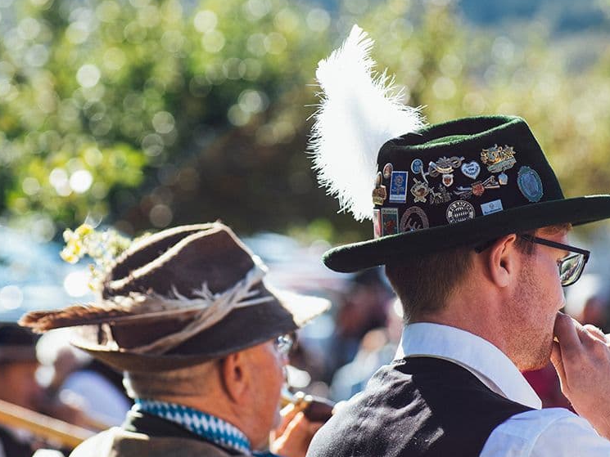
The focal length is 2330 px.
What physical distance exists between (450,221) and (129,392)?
2.07m

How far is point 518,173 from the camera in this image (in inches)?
164

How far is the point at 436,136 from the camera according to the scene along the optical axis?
14.4 feet

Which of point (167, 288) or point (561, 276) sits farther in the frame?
point (167, 288)

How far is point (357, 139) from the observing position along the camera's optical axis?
15.1 feet

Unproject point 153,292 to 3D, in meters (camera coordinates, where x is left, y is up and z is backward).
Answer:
(0.39, -0.16, -5.93)

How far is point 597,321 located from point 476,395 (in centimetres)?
1242

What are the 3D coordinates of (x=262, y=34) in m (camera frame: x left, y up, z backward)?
(0.50, 2.27, -27.23)

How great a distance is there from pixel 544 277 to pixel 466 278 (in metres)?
0.16

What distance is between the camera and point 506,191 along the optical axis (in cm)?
413

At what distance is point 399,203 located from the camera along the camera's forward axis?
14.1 feet

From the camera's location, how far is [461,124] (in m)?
4.35

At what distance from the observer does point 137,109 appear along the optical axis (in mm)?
22436

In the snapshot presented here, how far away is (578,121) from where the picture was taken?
55406 millimetres

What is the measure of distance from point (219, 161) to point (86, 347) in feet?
59.3

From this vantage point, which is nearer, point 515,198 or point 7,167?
point 515,198

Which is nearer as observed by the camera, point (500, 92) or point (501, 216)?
point (501, 216)

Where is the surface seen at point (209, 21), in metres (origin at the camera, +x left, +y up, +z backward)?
(1.08, 2.34, -26.24)

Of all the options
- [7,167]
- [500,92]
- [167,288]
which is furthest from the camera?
[500,92]

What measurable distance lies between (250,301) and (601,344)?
2.05 m

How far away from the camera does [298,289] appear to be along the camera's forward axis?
28.8 m

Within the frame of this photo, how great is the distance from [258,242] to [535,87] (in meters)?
12.6

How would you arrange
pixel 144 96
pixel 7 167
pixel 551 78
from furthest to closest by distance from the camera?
pixel 551 78 → pixel 144 96 → pixel 7 167
